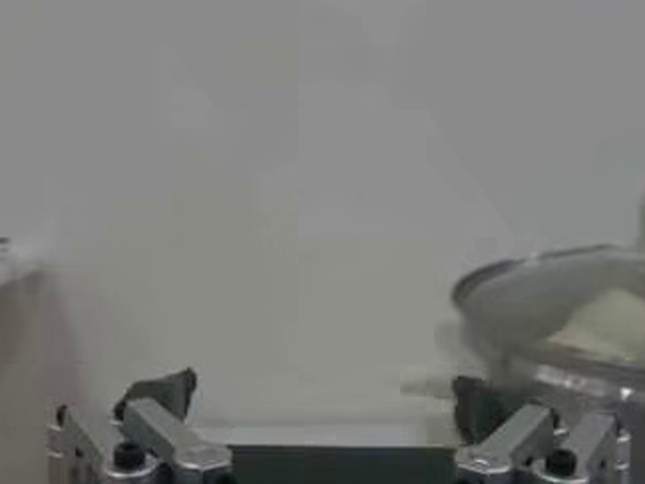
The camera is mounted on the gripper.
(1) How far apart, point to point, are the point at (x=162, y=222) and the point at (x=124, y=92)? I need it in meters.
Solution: 0.149 meters or so.
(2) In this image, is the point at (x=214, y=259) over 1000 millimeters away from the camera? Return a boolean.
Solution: false
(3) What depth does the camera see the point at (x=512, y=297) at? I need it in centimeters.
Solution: Estimated at 45.5 centimeters.
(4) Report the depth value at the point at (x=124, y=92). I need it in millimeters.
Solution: About 713 millimeters from the camera.
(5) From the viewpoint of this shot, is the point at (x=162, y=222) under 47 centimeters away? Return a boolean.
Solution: false
